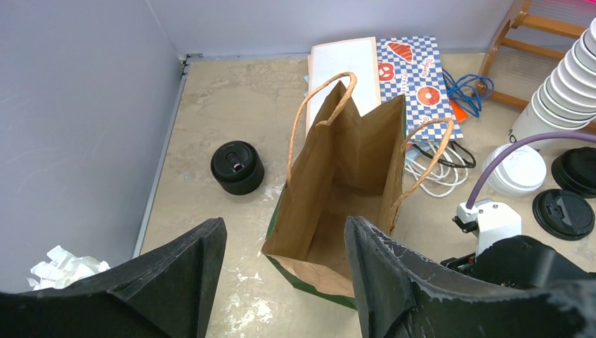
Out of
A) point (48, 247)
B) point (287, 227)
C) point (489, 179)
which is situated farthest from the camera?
point (489, 179)

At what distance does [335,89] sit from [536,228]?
444mm

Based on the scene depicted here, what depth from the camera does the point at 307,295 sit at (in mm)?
486

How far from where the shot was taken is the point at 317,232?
0.525m

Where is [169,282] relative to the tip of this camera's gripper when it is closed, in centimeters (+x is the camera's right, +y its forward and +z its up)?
(-3.0, -6.3, -0.6)

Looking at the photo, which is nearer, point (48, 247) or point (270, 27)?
point (48, 247)

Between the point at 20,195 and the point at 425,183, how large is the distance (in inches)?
23.90

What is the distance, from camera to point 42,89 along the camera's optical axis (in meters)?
0.402

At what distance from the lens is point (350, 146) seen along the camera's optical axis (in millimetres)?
394

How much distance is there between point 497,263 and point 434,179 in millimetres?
300

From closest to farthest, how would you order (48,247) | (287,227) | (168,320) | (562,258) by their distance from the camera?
(168,320) → (562,258) → (287,227) → (48,247)

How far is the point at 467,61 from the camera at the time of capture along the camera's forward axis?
2.231 feet

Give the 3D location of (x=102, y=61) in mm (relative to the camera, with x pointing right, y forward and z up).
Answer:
(-342, 509, 188)

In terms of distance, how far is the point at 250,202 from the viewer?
56.5 centimetres

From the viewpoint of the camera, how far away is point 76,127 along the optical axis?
45.5 cm

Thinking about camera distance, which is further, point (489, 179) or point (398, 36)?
point (398, 36)

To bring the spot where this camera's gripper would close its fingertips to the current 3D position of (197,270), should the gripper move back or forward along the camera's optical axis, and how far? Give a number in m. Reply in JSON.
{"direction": "back", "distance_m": 0.040}

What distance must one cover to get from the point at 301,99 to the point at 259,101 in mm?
92

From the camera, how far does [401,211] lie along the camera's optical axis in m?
0.536

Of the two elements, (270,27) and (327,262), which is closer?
(327,262)

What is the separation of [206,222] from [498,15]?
2.537ft

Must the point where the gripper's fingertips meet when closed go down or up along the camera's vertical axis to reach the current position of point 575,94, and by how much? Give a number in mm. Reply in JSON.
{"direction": "up", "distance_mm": 134}

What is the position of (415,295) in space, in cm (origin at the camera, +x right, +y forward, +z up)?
(2.6, 6.9, -2.8)

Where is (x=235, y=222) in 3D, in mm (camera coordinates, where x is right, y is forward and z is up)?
(-121, 549, -92)

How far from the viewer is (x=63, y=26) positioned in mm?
436

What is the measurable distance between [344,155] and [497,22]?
525 millimetres

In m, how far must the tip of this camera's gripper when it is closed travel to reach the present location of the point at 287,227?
0.185
